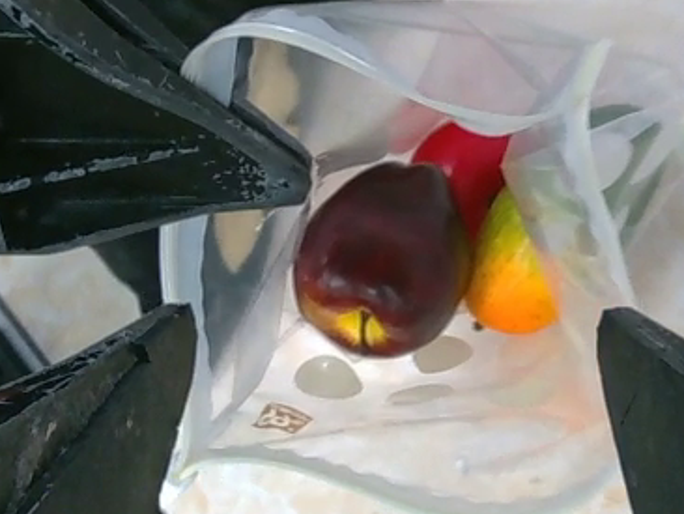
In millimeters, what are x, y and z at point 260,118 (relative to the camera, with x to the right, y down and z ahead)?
(-21, -37, 197)

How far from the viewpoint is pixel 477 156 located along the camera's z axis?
0.328 metres

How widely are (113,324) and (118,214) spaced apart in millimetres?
384

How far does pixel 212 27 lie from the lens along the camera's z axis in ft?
1.391

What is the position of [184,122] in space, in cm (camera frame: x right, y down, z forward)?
(-3.8, -3.3, 18.3)

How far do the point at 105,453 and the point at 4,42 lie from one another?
9.2 cm

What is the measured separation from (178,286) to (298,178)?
0.048 metres

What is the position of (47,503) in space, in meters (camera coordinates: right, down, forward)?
(-0.035, 0.029, 0.092)

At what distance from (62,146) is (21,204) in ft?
0.056

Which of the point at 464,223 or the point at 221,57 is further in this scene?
the point at 464,223

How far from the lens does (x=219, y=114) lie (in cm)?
18.4

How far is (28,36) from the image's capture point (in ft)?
0.495

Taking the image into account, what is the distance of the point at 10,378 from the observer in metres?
0.589

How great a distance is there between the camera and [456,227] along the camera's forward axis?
0.310m

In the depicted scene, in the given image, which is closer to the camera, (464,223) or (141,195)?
(141,195)

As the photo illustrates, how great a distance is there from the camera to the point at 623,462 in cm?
12.9

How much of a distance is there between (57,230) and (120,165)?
26 mm

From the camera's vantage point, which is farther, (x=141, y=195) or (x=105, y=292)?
(x=105, y=292)

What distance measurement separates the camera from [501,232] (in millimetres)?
309

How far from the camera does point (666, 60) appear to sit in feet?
1.271

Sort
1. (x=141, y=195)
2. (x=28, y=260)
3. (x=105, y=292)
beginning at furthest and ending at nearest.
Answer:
(x=28, y=260) → (x=105, y=292) → (x=141, y=195)

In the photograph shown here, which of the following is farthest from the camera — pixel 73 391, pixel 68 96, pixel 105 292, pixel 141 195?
pixel 105 292

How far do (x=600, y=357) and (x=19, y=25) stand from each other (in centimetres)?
13.4
